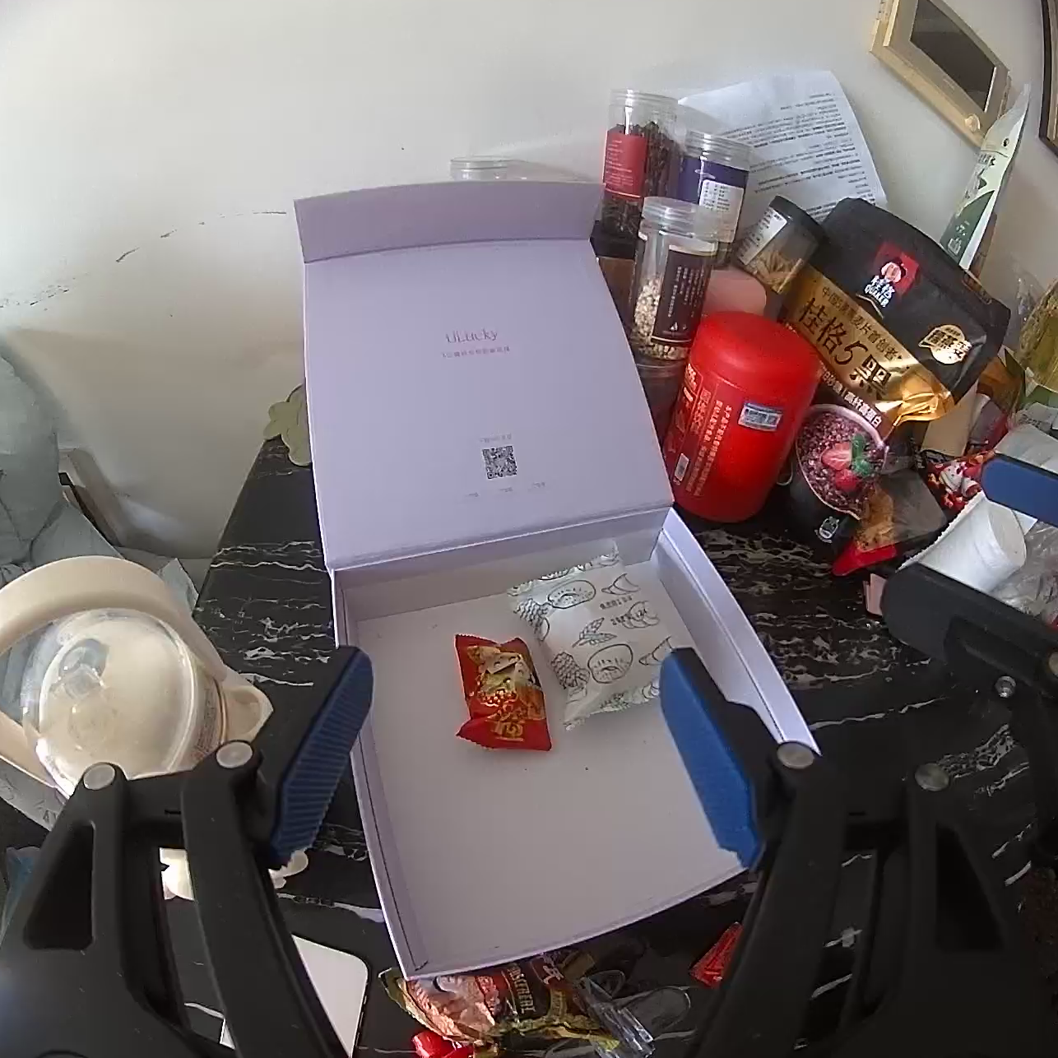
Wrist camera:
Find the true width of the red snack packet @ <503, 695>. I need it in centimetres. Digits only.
4.4
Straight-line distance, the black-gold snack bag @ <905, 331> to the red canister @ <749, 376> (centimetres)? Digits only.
13.9
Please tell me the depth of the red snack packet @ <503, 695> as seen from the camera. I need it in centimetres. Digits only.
25.9
